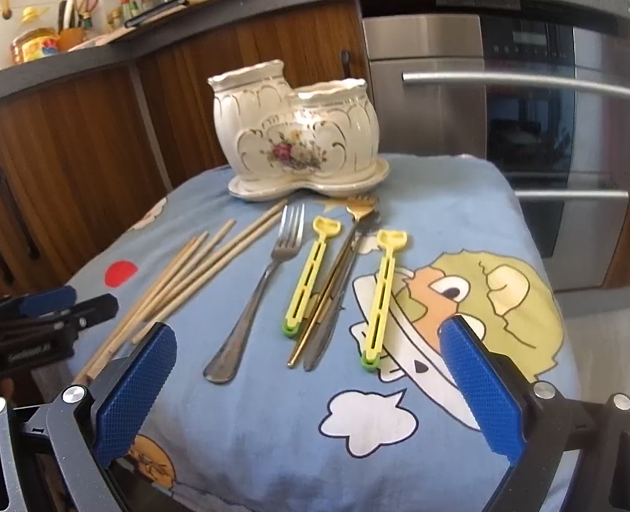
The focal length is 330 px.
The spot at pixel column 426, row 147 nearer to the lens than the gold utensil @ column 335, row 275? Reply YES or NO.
NO
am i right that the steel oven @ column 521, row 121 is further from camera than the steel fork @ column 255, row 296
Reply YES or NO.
YES
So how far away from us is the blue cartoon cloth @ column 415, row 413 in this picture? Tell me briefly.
14.0 cm.
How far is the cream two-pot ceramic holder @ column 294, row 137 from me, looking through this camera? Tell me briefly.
Approximately 30.4 cm.
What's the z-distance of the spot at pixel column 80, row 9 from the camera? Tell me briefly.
61.6 cm from the camera.
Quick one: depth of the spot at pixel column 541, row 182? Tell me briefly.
51.6 cm, roughly.
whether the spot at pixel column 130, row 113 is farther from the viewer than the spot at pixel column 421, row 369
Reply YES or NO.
YES
